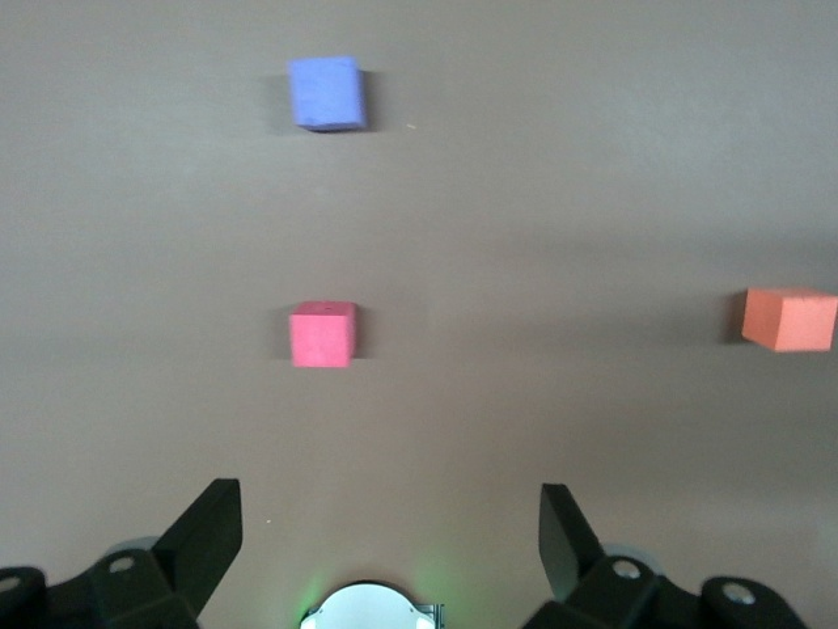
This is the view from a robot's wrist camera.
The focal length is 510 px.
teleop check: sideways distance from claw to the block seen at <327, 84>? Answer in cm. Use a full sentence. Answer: The side-to-side move that centers the gripper on the block seen at <327, 84> is 8.1 cm left.
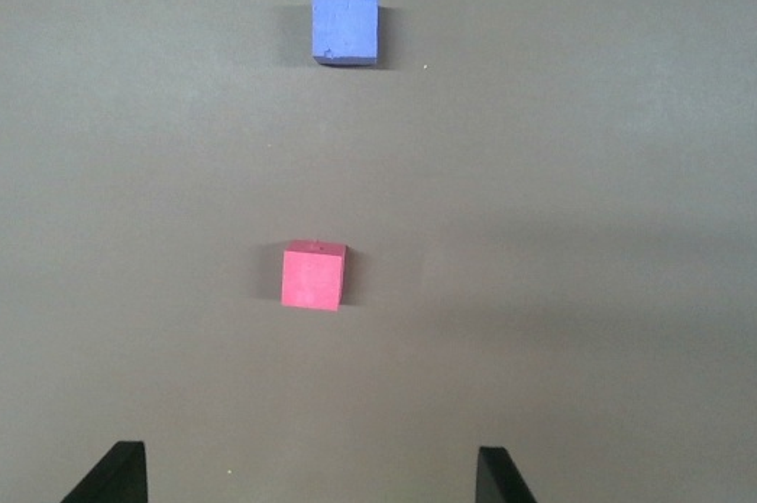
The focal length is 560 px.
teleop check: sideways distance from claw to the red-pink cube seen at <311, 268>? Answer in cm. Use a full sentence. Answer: The side-to-side move that centers the gripper on the red-pink cube seen at <311, 268> is 2.7 cm left.
